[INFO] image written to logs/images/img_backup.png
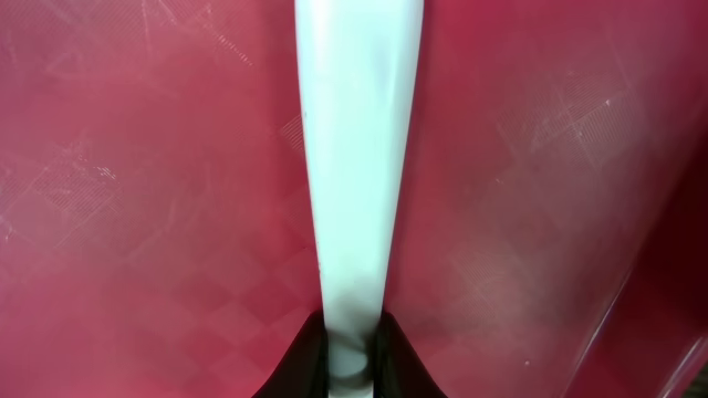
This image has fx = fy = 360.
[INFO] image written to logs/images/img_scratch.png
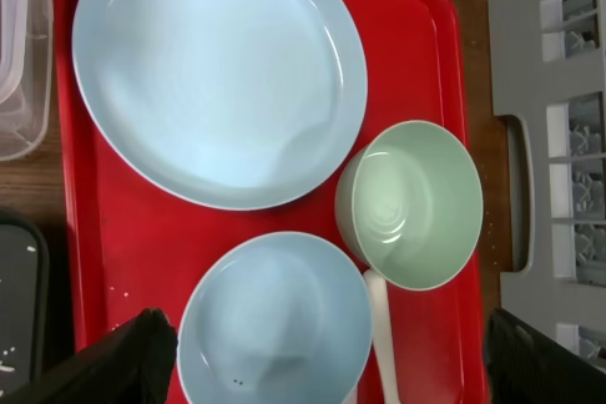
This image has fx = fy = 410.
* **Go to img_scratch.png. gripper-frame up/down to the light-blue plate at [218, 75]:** 2.2 cm up.
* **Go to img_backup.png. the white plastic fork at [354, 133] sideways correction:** 0.1 cm to the right.
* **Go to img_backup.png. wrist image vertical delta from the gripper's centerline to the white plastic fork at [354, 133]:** 5.3 cm up.
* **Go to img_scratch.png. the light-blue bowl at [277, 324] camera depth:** 27.4 cm.
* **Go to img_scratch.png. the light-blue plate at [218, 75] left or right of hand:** Left.
